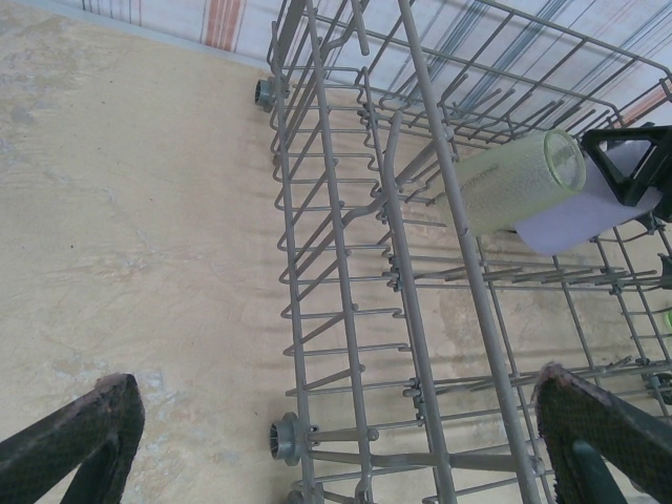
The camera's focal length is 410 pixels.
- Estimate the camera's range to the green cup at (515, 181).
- 34.4 centimeters
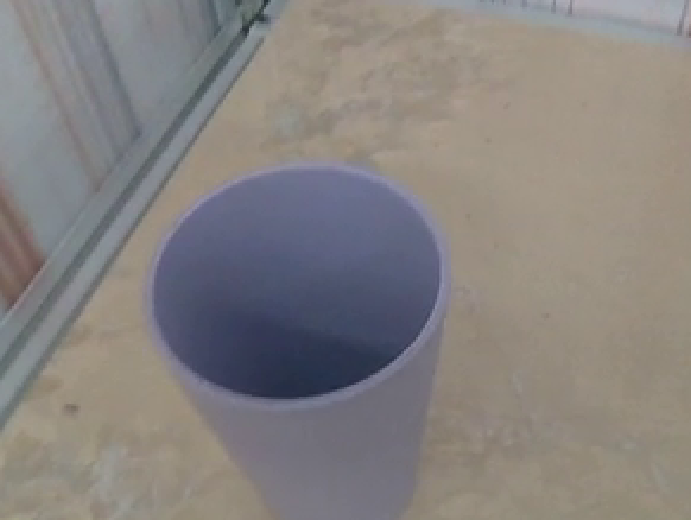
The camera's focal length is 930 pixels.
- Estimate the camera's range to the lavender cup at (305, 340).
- 34.5 centimeters
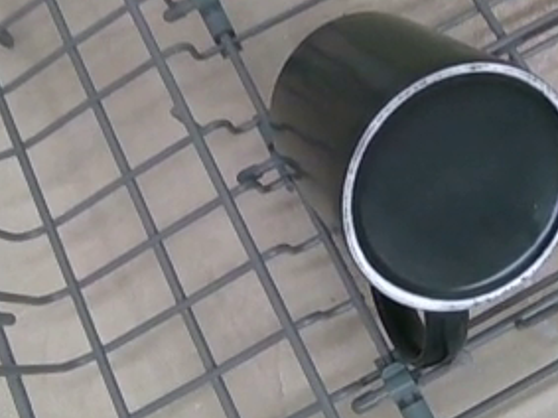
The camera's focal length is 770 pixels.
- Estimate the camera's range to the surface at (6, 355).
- 28.5 centimeters
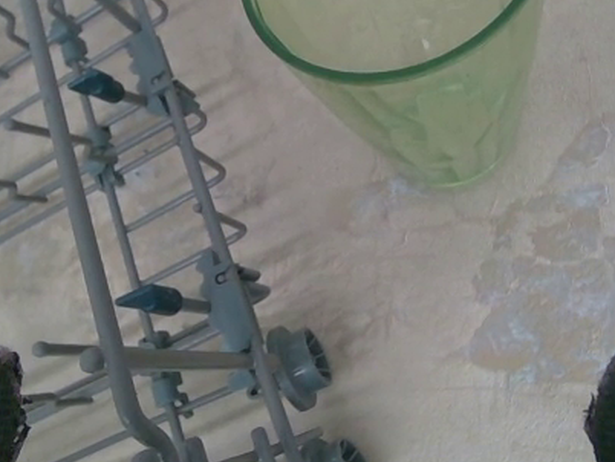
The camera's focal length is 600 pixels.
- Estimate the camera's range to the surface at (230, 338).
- 20.9 centimeters
